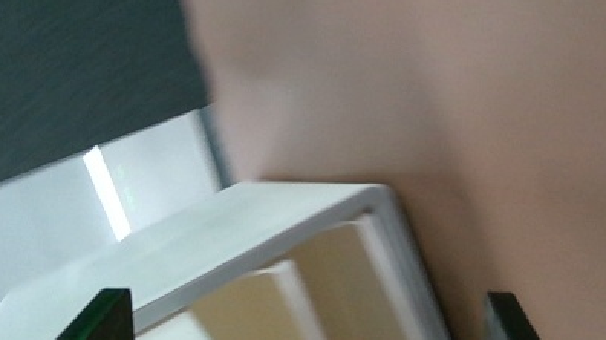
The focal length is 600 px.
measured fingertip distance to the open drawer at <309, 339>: 0.221 meters.
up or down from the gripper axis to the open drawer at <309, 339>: Down.
